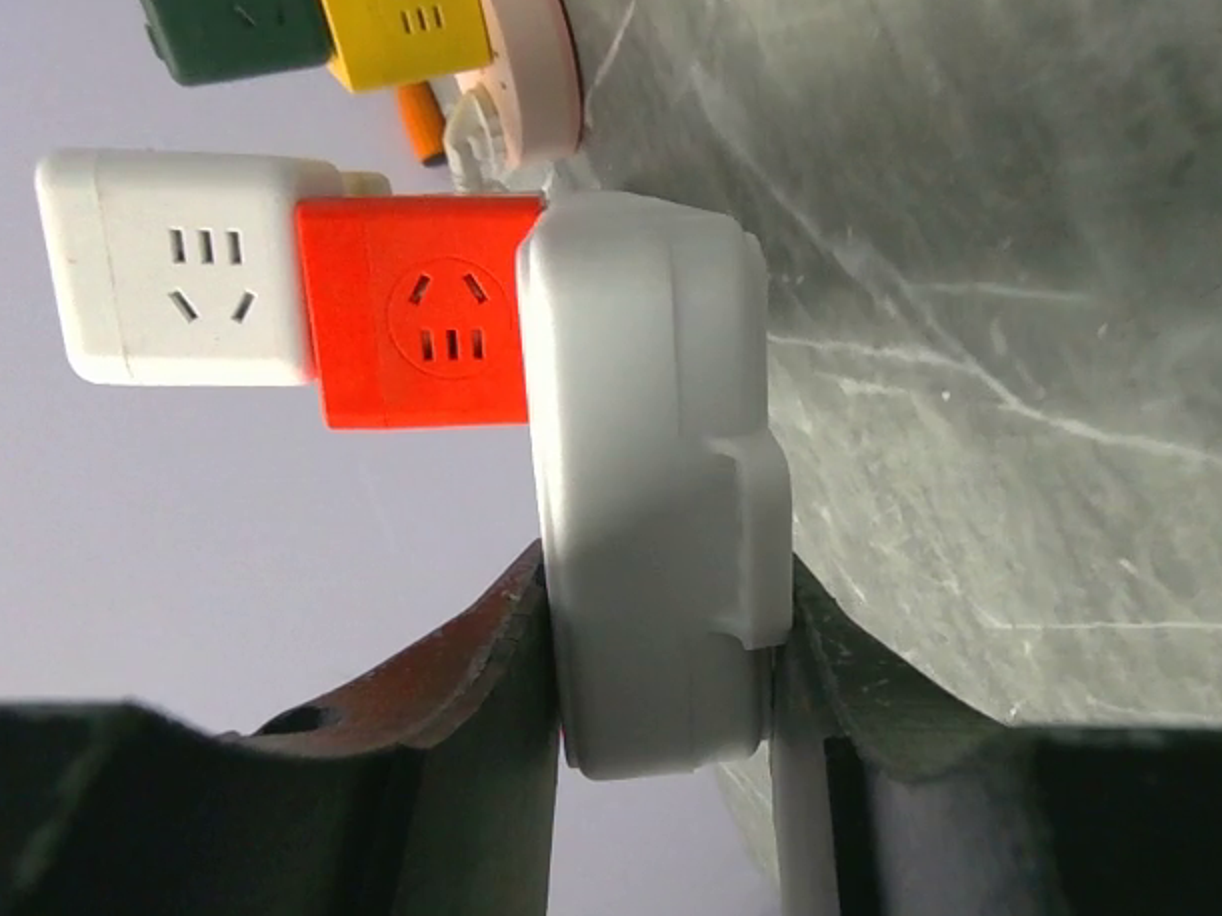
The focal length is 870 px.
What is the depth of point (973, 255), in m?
0.20
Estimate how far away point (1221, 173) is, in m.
0.14
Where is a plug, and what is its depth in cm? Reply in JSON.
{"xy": [167, 223], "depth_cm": 20.4}
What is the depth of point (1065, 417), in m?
0.19
